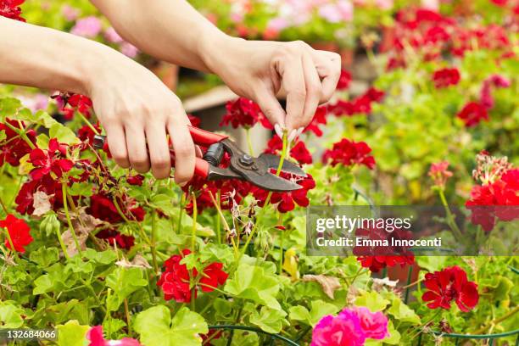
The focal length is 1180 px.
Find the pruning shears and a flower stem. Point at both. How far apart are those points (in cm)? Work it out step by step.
Pruning shears: at (236, 162), depth ≈ 107.4 cm
Flower stem: at (268, 197), depth ≈ 112.4 cm
Gap across the image ≈ 4.4 cm
Depth gap = 112.4 - 107.4 = 5.0 cm
Straight-line distance = √(gap across the image² + depth gap²) = √(4.4² + 5.0²) = 6.7 cm
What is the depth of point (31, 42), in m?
1.01
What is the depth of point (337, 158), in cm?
141.0
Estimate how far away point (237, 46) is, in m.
1.17
